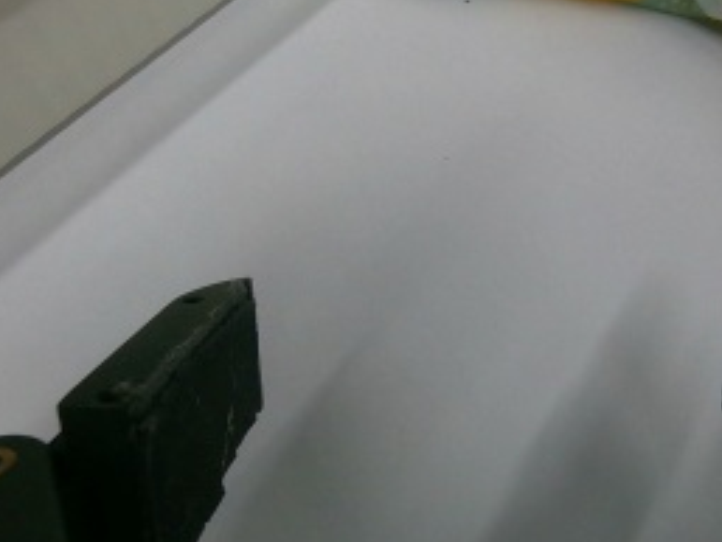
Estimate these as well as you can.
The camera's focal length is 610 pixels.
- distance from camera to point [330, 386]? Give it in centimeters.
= 12.4
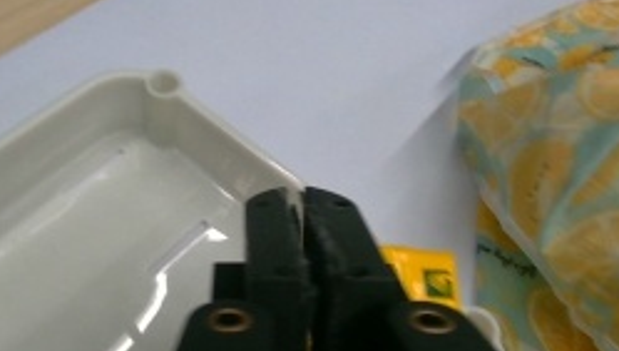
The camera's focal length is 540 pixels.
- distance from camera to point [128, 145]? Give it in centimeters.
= 25.5
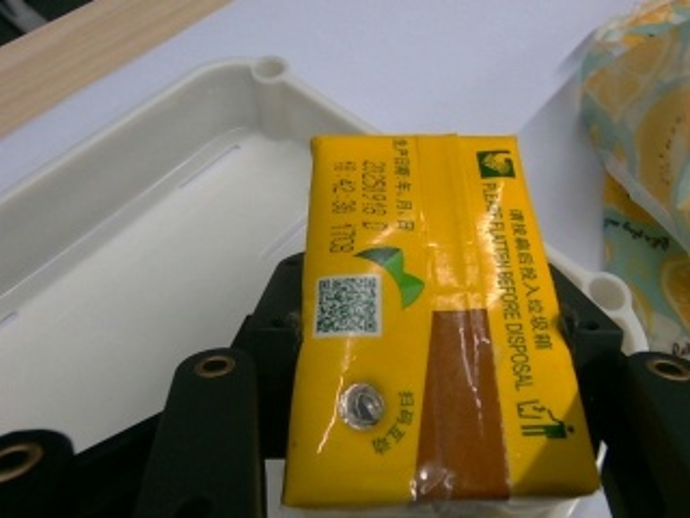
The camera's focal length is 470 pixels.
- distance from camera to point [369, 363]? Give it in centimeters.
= 7.4
